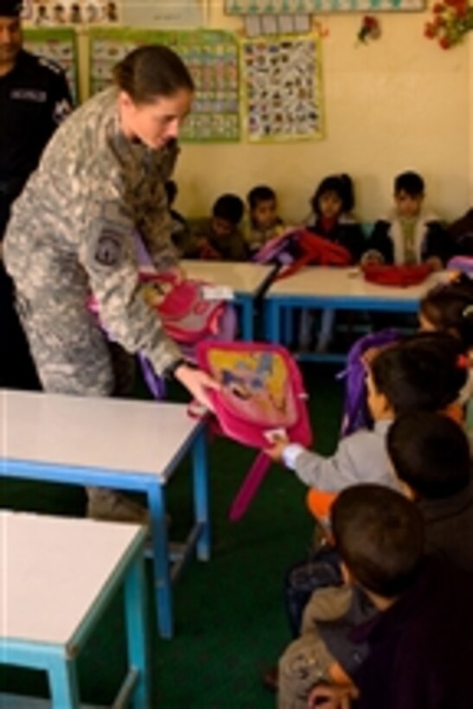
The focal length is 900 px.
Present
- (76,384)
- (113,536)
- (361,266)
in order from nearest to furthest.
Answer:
1. (113,536)
2. (76,384)
3. (361,266)

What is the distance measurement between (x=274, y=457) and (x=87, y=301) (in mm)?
724

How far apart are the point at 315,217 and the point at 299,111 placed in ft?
1.72

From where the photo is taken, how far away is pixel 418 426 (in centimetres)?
183

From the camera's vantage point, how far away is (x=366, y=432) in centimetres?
210

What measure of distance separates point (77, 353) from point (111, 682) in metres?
0.90

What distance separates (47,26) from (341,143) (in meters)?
1.63

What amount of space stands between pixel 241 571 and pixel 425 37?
9.14 ft

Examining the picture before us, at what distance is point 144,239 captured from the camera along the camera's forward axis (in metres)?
2.69

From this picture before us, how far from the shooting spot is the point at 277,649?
7.86 ft

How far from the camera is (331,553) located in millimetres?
2135

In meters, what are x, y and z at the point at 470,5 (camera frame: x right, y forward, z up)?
(1.08, 4.16, 1.60)

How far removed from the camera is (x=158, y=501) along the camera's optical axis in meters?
2.21

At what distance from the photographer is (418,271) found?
3.96 metres

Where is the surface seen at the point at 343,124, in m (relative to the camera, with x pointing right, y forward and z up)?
(0.53, 4.49, 1.14)

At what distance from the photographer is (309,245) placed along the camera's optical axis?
430 centimetres

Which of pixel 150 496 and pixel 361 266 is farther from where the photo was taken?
pixel 361 266

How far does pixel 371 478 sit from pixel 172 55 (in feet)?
3.53

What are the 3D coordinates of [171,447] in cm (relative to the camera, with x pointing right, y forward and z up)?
(-17, 230, -24)

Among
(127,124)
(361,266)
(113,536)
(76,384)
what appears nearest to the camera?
(113,536)

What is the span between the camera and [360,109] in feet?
14.6

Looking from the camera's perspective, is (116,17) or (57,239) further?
(116,17)

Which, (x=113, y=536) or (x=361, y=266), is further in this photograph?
(x=361, y=266)
